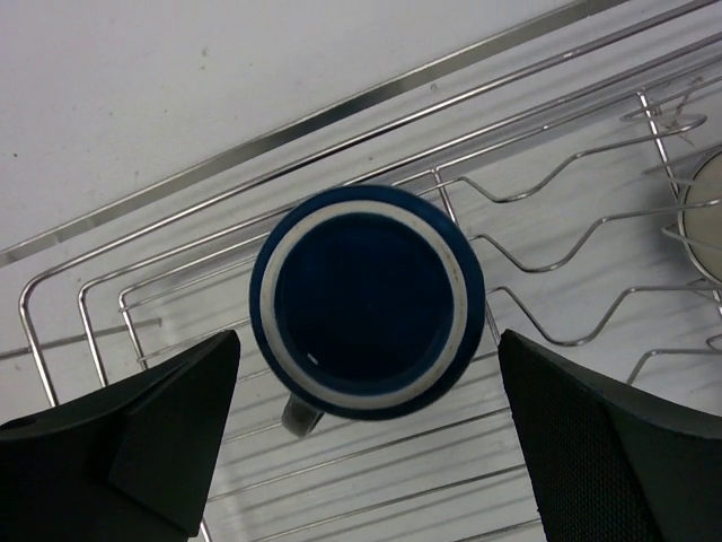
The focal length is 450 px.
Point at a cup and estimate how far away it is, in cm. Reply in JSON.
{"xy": [367, 296], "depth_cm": 15.0}
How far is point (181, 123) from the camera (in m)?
0.273
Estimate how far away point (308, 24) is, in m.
0.263
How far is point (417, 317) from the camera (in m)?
0.148
